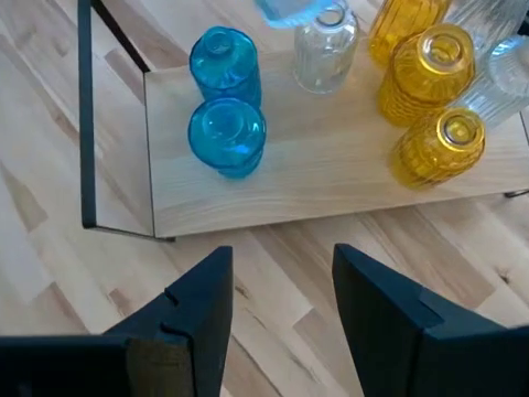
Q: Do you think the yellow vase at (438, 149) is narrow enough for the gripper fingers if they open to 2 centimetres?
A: Nope.
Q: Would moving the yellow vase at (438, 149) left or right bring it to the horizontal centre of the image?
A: Left.
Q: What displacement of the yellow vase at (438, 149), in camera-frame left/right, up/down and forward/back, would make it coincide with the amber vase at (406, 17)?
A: Left 0.8 centimetres; up 12.8 centimetres; forward 4.0 centimetres.
